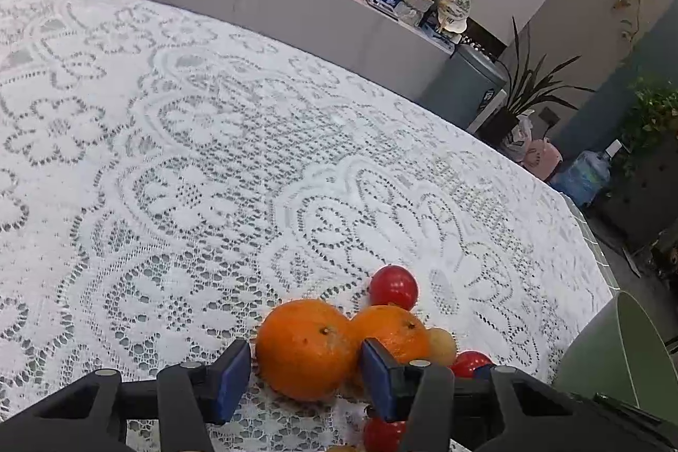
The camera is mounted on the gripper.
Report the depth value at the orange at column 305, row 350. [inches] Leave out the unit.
5
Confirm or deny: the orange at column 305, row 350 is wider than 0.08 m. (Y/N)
N
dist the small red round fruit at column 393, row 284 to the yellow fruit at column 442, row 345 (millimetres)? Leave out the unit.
44
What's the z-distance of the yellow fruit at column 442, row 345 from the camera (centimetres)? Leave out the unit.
20
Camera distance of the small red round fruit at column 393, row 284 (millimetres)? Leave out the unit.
210
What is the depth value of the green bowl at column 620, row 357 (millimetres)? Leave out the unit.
185
